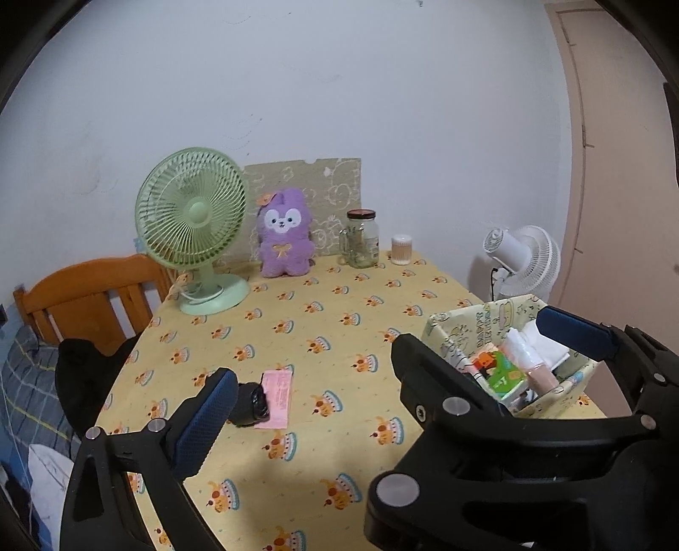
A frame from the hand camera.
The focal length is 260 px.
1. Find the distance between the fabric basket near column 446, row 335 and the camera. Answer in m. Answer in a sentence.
Seen from the camera, the fabric basket near column 446, row 335 lies at a depth of 0.244 m.
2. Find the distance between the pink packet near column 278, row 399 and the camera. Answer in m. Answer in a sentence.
Seen from the camera, the pink packet near column 278, row 399 lies at a depth of 0.293 m.
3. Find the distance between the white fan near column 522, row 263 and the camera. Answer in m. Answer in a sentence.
Seen from the camera, the white fan near column 522, row 263 lies at a depth of 0.699 m.
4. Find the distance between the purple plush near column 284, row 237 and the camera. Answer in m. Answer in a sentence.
Seen from the camera, the purple plush near column 284, row 237 lies at a depth of 0.598 m.
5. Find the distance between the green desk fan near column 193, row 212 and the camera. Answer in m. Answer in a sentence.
Seen from the camera, the green desk fan near column 193, row 212 lies at a depth of 0.359 m.
